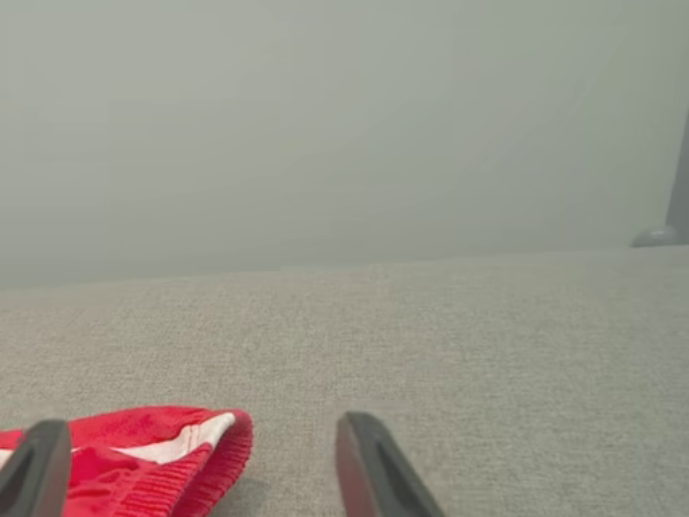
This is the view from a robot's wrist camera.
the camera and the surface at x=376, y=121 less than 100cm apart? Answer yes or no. yes
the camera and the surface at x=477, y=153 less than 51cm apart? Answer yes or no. no
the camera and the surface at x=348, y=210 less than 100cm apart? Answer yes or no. yes
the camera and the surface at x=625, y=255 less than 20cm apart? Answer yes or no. no
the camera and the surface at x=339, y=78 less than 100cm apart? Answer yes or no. yes
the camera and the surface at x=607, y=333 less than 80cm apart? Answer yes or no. yes
